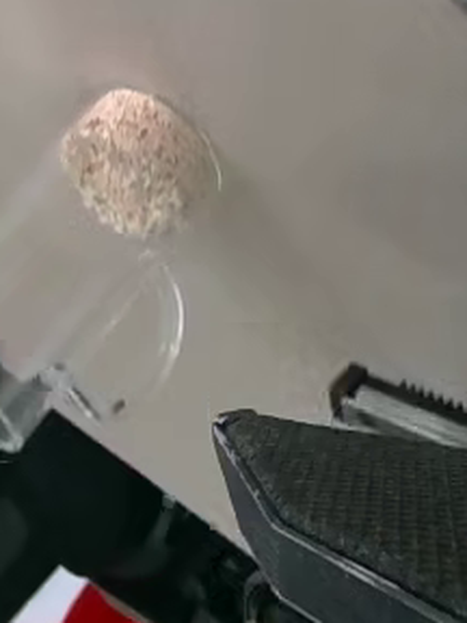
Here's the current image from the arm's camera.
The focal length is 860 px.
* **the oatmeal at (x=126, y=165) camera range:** 29.1 cm
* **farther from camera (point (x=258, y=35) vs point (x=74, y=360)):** point (x=74, y=360)
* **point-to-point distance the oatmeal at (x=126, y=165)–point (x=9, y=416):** 9.2 cm
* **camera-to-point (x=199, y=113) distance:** 29.6 cm
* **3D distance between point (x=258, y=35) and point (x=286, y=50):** 1.0 cm
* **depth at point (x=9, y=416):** 26.8 cm
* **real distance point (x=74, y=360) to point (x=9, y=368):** 3.1 cm
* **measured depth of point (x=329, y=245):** 31.6 cm
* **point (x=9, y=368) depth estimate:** 26.7 cm
